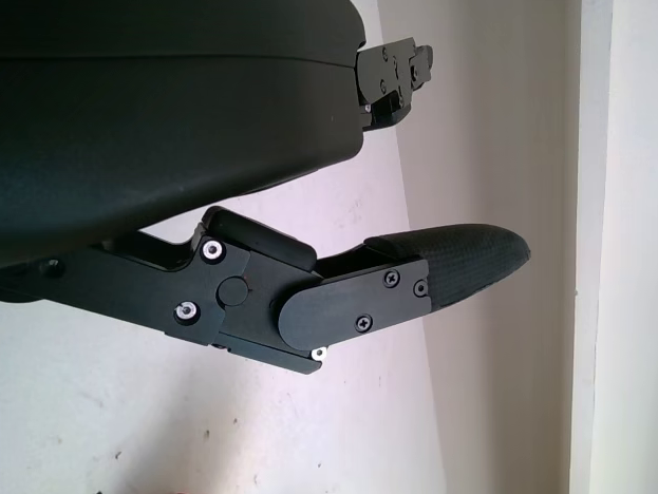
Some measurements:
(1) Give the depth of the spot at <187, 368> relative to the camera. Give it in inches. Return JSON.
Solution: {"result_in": 8.5}
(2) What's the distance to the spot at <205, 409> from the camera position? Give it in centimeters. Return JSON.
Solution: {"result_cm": 22.7}
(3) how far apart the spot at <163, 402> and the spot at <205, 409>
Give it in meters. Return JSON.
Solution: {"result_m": 0.031}
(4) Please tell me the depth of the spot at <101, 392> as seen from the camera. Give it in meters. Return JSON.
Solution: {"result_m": 0.175}
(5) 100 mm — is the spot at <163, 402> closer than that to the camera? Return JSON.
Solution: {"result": false}
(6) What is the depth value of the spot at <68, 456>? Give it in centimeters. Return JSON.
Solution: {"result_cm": 16.3}
